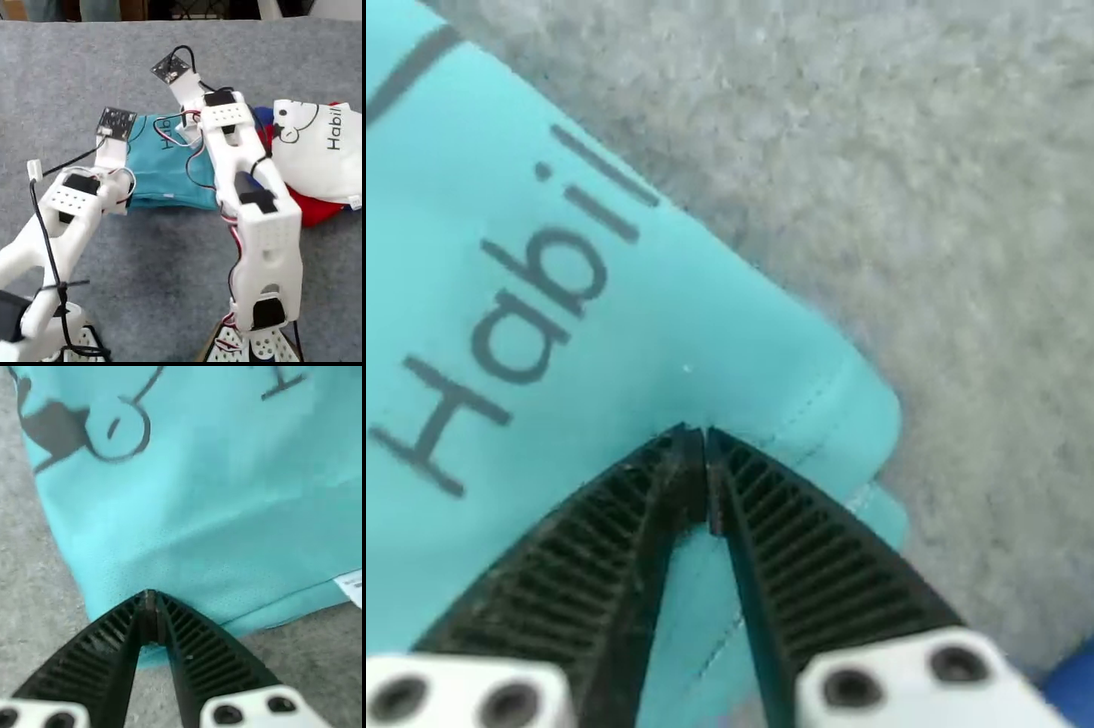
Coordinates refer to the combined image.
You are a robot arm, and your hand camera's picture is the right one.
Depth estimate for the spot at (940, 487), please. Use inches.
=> About 5.7 inches.
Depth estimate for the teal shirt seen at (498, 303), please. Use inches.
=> About 4.5 inches.
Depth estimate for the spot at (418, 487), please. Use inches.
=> About 4.7 inches.
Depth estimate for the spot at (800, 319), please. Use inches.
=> About 4.9 inches.
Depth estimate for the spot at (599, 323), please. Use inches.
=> About 4.6 inches.
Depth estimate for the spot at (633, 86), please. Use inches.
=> About 4.9 inches.
